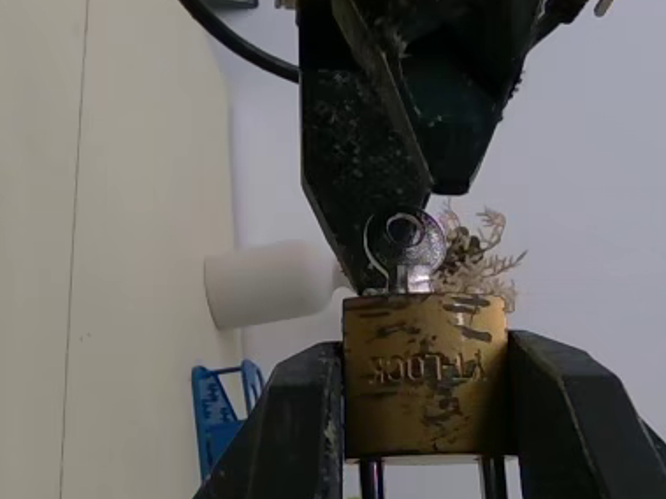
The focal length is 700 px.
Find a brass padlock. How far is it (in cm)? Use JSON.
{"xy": [424, 354], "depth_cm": 9.5}
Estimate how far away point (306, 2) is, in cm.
11.6
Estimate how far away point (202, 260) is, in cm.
59.9
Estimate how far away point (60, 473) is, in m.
0.29
